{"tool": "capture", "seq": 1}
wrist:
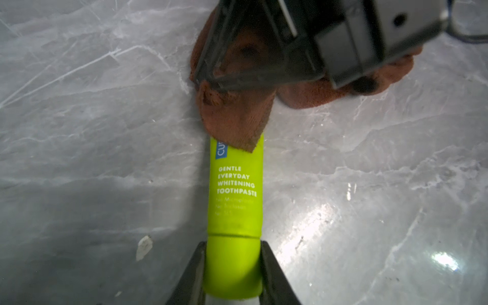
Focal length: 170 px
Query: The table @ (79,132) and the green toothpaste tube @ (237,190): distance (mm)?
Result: 117 millimeters
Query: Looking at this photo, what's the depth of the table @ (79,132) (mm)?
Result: 119 millimeters
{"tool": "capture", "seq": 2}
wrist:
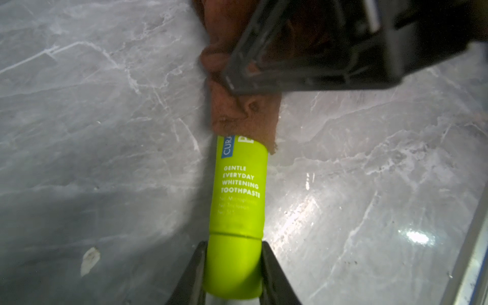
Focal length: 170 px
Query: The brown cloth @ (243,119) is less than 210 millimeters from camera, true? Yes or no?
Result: yes
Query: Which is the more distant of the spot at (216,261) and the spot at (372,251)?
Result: the spot at (372,251)
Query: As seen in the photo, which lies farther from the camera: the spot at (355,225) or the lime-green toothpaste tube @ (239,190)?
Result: the spot at (355,225)
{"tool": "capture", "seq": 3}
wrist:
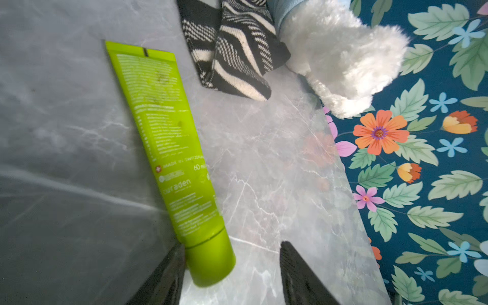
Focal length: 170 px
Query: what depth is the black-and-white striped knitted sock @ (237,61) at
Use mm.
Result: 175 millimeters
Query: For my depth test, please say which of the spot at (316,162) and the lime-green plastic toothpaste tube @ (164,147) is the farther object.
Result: the spot at (316,162)
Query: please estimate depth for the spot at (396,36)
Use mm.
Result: 153 millimeters
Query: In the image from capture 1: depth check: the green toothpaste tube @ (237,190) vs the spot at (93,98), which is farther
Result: the spot at (93,98)
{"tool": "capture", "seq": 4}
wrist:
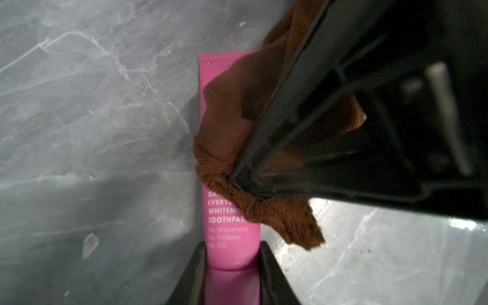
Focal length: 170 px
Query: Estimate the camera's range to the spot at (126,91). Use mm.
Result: 122 millimeters
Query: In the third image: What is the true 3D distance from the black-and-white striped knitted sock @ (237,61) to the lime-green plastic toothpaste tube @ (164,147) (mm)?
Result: 121 millimeters
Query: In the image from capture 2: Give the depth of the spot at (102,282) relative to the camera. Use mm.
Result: 97 millimeters
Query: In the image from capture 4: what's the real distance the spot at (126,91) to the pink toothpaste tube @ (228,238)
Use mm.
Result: 116 millimeters
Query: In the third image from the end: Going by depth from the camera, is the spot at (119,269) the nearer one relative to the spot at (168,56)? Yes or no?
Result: yes
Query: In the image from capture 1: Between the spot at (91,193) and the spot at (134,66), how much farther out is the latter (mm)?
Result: 25 millimeters
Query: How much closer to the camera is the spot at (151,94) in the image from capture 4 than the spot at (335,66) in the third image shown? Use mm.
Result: 59 millimeters
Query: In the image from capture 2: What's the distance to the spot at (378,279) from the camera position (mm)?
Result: 123 millimeters
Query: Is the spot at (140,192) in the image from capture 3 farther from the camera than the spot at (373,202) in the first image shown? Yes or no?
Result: no
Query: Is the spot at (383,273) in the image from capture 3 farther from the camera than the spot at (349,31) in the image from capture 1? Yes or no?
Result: yes
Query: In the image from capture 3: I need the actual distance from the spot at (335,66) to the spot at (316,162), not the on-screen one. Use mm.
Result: 143 millimeters
